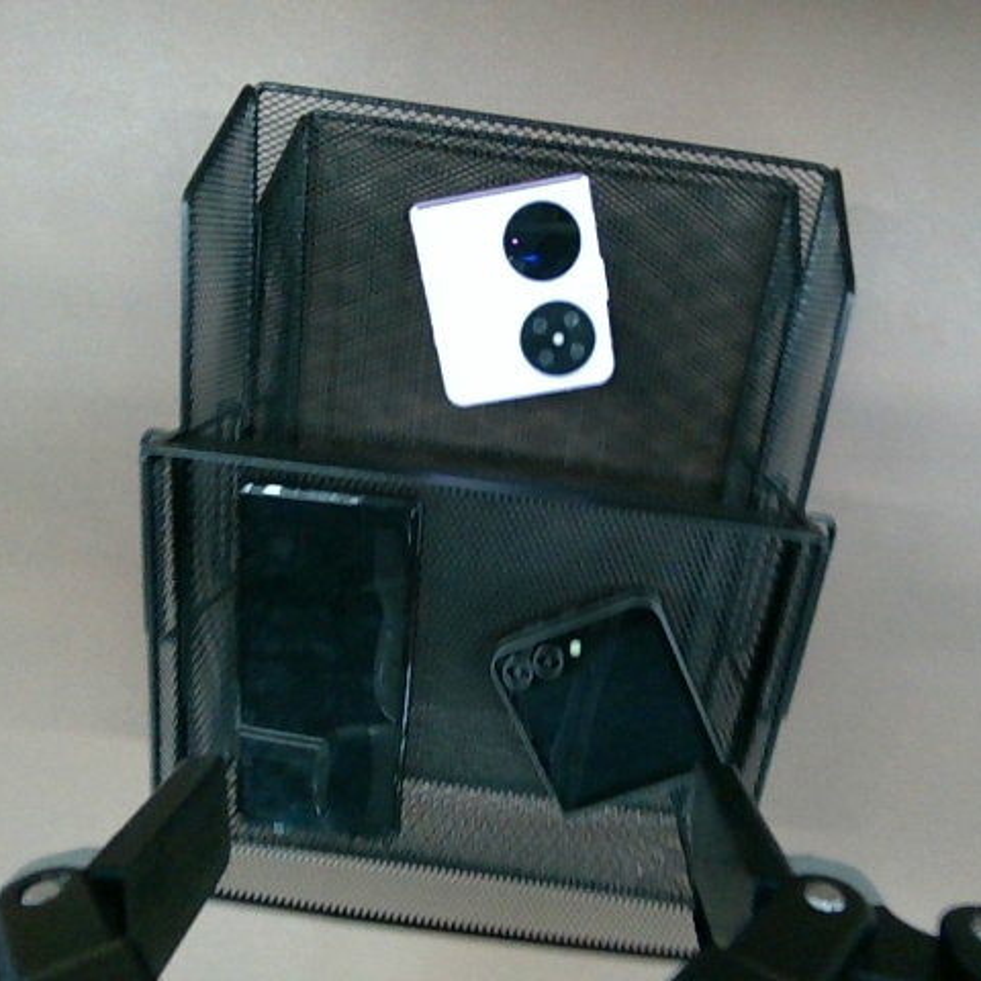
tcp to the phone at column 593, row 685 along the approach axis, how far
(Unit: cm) Roughly 14.7 cm.
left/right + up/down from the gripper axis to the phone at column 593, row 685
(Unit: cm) It's 4.1 cm right and 3.4 cm down in the gripper's frame.
